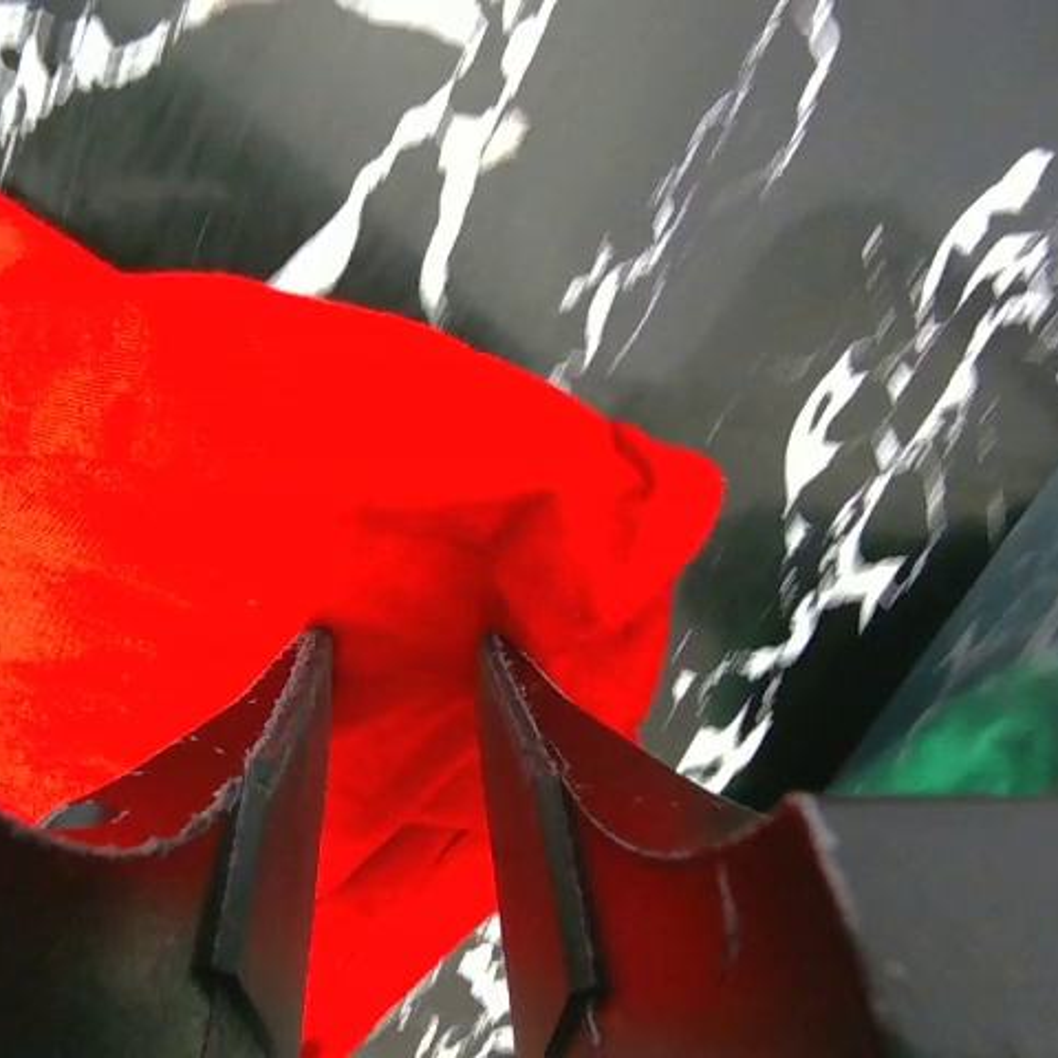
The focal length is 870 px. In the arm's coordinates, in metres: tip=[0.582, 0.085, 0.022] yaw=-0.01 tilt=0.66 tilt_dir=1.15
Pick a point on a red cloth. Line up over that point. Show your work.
Red cloth: pixel (29, 494)
Spot straight below the gripper: (401, 650)
Offset right in the image ≈ -0.055 m
Offset up in the image ≈ 0.032 m
Image right, in the arm's axes = (cos(yaw), sin(yaw)) = (cos(-0.01), sin(-0.01)) = (1.000, -0.010)
Image up, in the arm's axes = (-sin(yaw), cos(yaw)) = (0.010, 1.000)
Move = offset right × image right + offset up × image up = -0.055 × (1.000, -0.010) + 0.032 × (0.010, 1.000) = (-0.055, 0.033) m
Goal = tip + move = (0.582, 0.085) + (-0.055, 0.033) = (0.527, 0.118) m
Distance to move = √((-0.055)² + 0.033²) = 0.064 m
Lined up already (within 0.02 m)? 0.064 ≥ 0.02, so no
